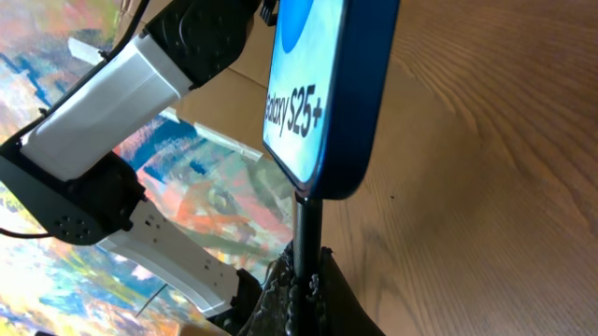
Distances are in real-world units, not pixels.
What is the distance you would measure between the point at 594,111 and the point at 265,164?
857 mm

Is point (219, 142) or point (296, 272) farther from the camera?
point (219, 142)

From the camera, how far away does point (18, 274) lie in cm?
132.0

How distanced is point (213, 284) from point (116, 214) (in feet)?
0.555

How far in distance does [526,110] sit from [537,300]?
195 millimetres

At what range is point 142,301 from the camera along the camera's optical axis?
4.708ft

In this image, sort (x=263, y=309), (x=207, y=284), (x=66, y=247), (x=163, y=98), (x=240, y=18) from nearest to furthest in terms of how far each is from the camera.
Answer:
1. (x=263, y=309)
2. (x=240, y=18)
3. (x=163, y=98)
4. (x=207, y=284)
5. (x=66, y=247)

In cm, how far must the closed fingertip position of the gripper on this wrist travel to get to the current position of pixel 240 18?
18.9

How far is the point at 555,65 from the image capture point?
31.7cm

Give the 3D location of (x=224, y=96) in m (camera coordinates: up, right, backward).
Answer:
(0.207, -0.210, -0.892)

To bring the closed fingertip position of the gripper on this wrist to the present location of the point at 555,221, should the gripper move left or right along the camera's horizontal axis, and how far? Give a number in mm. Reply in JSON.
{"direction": "right", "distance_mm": 222}

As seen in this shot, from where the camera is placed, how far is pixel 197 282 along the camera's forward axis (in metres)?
0.412

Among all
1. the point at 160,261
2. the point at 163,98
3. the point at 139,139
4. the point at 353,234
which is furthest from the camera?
the point at 139,139

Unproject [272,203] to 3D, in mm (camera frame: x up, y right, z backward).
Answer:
(-138, -88, -1128)

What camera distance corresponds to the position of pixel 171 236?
40.2 centimetres

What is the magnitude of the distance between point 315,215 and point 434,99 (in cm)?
46.3

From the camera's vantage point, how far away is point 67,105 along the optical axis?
253 millimetres

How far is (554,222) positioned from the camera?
25.7cm

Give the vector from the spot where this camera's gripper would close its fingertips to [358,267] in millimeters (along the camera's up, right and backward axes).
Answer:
(-122, 97, -375)

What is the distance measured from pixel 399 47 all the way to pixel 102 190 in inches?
24.72

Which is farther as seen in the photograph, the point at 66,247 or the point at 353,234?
the point at 66,247

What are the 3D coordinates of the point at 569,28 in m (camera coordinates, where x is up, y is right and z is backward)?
(0.147, 0.291, -0.321)

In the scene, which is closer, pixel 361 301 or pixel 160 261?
pixel 160 261

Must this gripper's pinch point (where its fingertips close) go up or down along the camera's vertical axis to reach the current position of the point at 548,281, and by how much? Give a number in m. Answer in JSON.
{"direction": "down", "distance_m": 0.058}

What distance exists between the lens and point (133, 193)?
367 millimetres

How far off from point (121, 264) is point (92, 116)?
1.285m

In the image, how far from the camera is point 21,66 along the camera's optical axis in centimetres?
86.0
